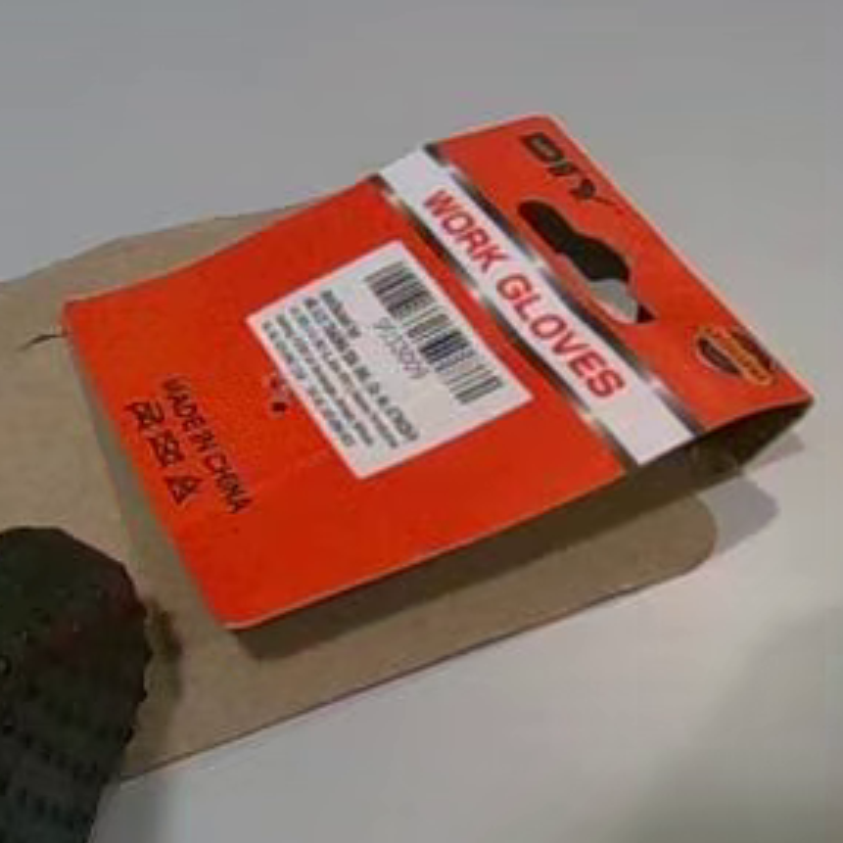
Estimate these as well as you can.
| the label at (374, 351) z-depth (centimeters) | 11.6 |
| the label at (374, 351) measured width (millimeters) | 17 |
